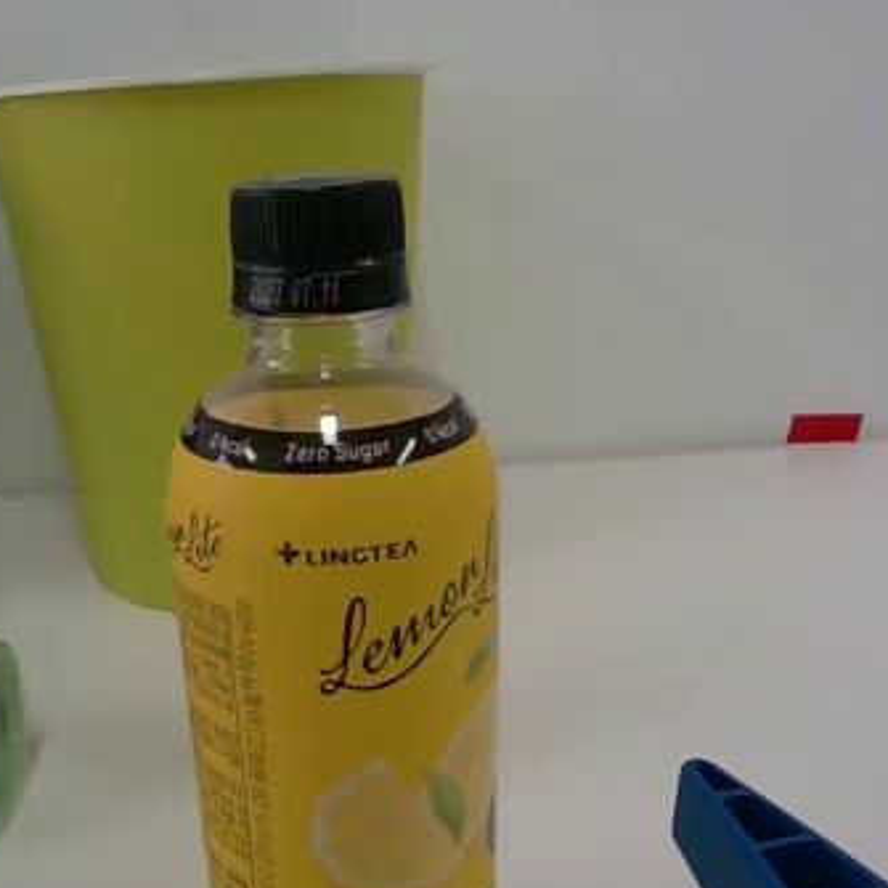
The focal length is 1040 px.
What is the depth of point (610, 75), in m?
0.56
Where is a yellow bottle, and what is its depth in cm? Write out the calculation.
Pixel: (337, 698)
Edges: (184, 671), (497, 671)
Span in the image = 497 - 184 = 313 px
True span ~ 5.9 cm
Distance = focal length * true span / span in the image = 1040 * 5.9 / 313 = 19.6 cm
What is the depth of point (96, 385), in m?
0.45
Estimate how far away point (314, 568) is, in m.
0.17
